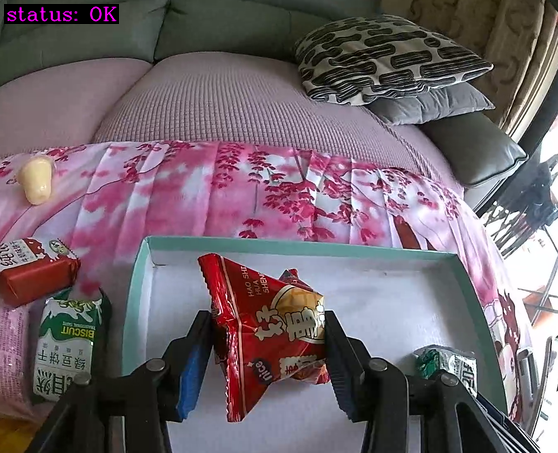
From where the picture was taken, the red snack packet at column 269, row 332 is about 4.0 in away.
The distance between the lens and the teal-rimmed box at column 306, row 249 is 7.0 in.
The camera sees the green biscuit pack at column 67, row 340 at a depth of 3.6 in.
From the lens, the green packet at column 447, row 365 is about 5.4 in away.
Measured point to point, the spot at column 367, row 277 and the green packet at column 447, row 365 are 4.0 in apart.
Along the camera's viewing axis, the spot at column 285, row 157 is 11.5 in out.
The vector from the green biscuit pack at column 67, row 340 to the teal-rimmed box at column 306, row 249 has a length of 6.6 in.
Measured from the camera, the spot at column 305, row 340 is 3.9 in away.
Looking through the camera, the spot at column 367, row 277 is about 8.1 in away.
